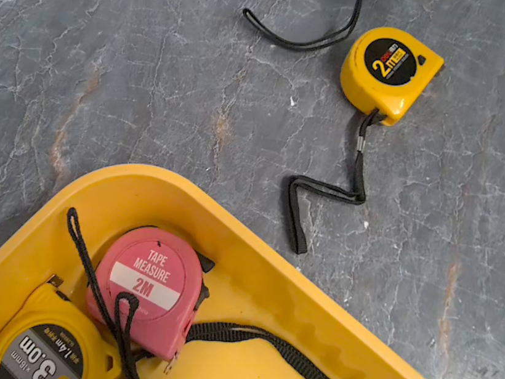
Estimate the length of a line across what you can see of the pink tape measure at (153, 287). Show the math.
Actual span: about 5.7 cm
Edge pixels: (105, 255), (194, 314)
Span in the image = sqrt((194 - 105)^2 + (314 - 255)^2) = 107 px
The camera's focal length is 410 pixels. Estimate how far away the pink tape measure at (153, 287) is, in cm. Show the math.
Distance = focal length * actual span / span in the image = 410 * 5.7 / 107 = 21.8 cm
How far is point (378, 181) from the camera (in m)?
0.269
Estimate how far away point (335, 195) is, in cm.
26.0
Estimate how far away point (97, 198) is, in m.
0.205
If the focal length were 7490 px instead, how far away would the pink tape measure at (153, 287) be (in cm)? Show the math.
Distance = focal length * actual span / span in the image = 7490 * 5.7 / 107 = 399.0 cm
